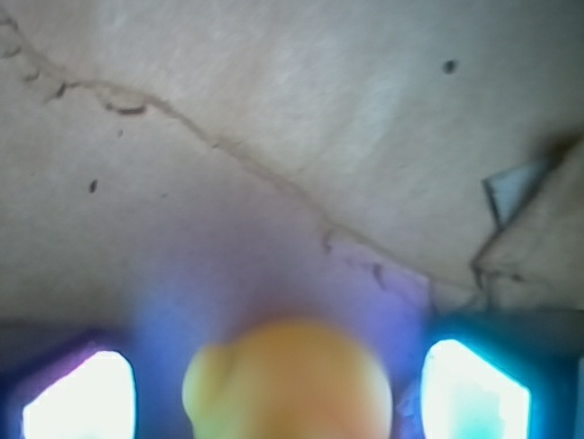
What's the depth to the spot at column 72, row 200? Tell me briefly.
6.0 cm from the camera.
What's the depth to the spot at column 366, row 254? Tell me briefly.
Close to 6.5 cm.
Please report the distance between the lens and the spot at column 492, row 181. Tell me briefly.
Around 6.6 cm.
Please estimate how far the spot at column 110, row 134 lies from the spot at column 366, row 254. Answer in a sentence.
That's roughly 4.8 cm.
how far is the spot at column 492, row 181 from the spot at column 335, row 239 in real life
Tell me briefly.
Around 2.9 cm.
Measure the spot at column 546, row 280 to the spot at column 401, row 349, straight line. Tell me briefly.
Around 2.8 cm.
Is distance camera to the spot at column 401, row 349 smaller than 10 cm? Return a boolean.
true
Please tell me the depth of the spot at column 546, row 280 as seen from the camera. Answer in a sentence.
It's about 6.6 cm away.
